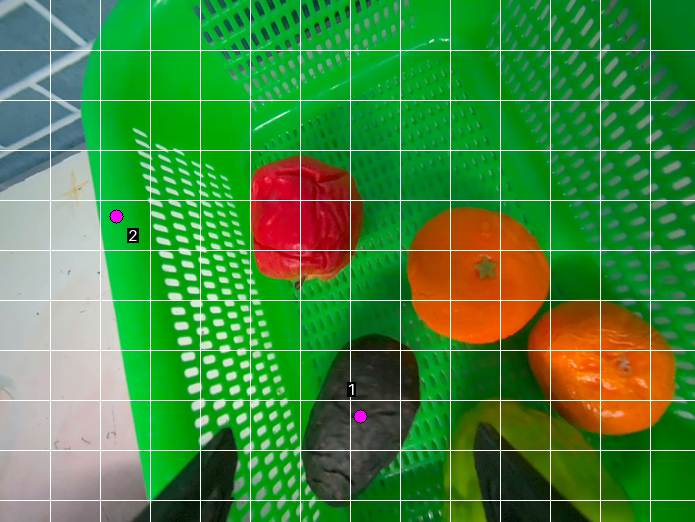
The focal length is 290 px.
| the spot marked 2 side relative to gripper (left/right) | left |
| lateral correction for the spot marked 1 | right 0.6 centimeters |
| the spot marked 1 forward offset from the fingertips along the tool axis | 3.0 centimeters |
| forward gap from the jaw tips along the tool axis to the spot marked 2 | 7.8 centimeters |
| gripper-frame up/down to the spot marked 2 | up 4.5 centimeters |
